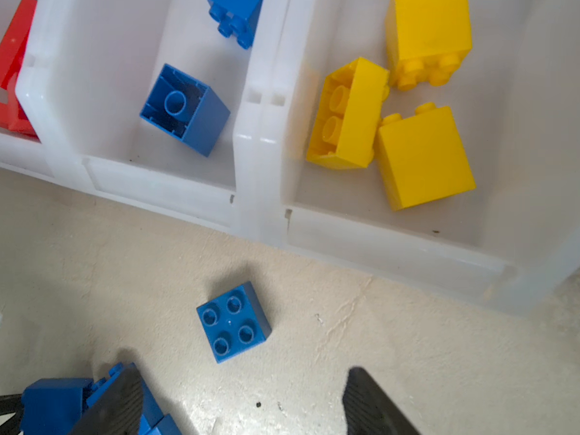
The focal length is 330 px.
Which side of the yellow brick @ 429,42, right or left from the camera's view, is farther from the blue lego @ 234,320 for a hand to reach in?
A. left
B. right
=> B. right
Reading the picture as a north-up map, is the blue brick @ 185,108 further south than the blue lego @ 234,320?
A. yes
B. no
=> B. no
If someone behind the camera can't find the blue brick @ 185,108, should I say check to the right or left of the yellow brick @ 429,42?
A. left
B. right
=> A. left
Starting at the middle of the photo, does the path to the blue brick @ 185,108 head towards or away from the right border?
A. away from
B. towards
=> A. away from
